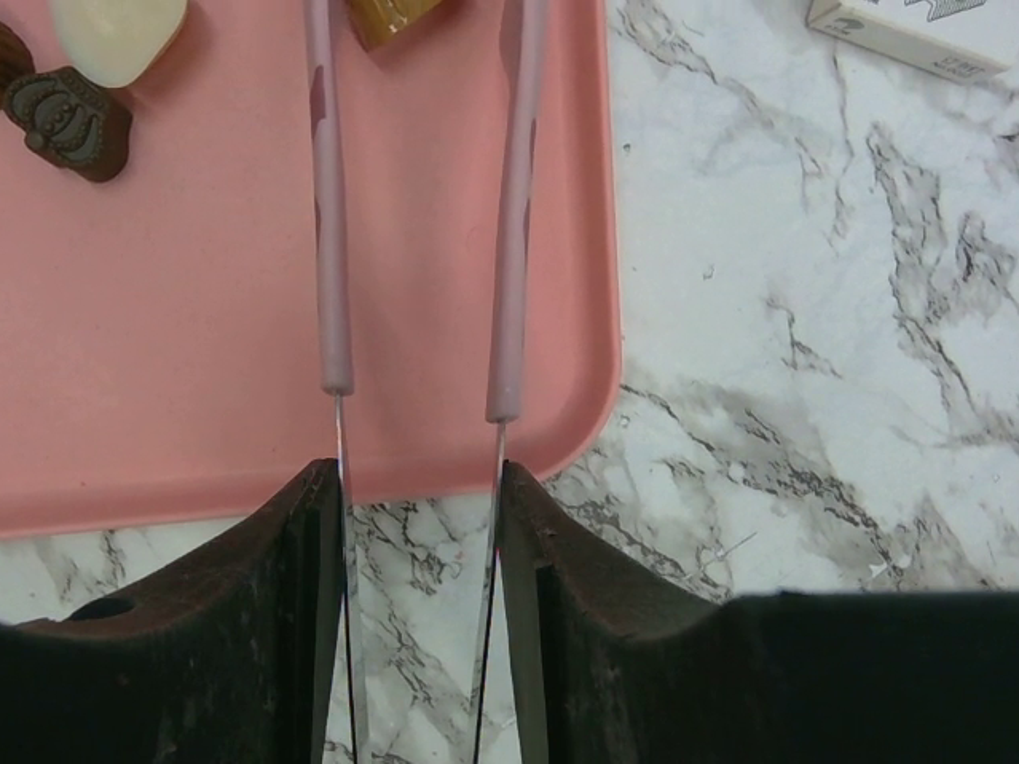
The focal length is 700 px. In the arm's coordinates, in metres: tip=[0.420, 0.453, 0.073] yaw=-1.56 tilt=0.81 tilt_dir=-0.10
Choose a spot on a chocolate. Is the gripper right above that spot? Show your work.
Chocolate: at (72, 118)
Where the gripper would land: (408, 441)
Offset right in the picture: about -0.081 m
Offset up in the picture: about 0.083 m
Picture right, in the arm's axes = (cos(yaw), sin(yaw)) = (cos(-1.56), sin(-1.56)) = (0.011, -1.000)
Picture up, in the arm's axes = (-sin(yaw), cos(yaw)) = (1.000, 0.011)
Move = offset right * picture right + offset up * picture up = -0.081 * (0.011, -1.000) + 0.083 * (1.000, 0.011) = (0.082, 0.082) m
Goal = tip + move = (0.420, 0.453) + (0.082, 0.082) = (0.502, 0.535) m
Length of the move = sqrt(0.082^2 + 0.082^2) = 0.116 m
Lined up (within 0.02 m)? 0.116 >= 0.02, so no
